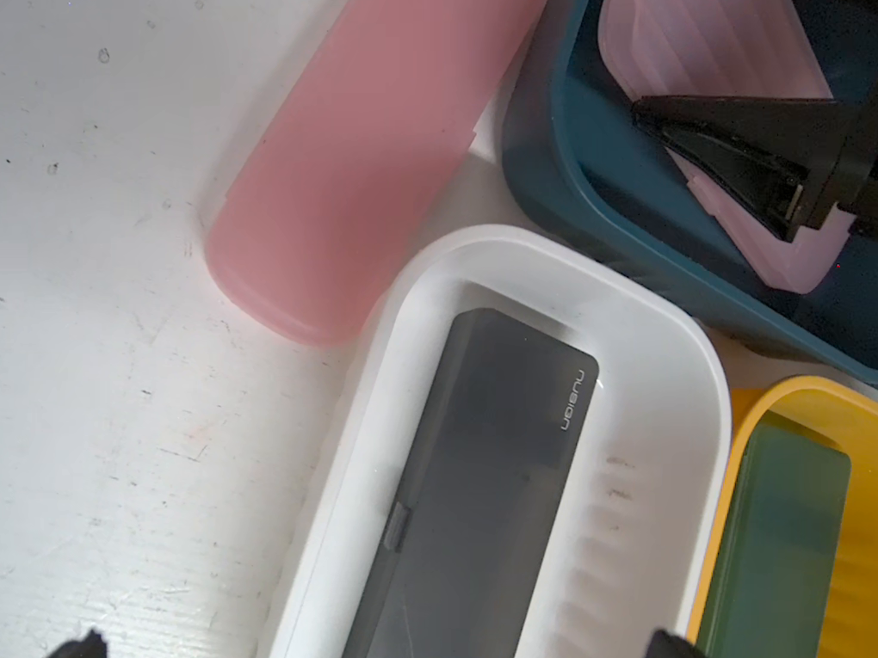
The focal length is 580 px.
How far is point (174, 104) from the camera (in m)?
0.245
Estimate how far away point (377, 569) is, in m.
0.253
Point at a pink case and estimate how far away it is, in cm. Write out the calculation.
Location: (354, 162)
Edge pixels: (310, 63), (461, 158)
Size in pixels = √((461 - 310)² + (158 - 63)²) = 178 px
Actual size ≈ 7.7 cm
Distance from the camera = focal length × actual size / size in pixels = 580 × 7.7 / 178 = 25.1 cm
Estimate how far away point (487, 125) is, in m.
0.284
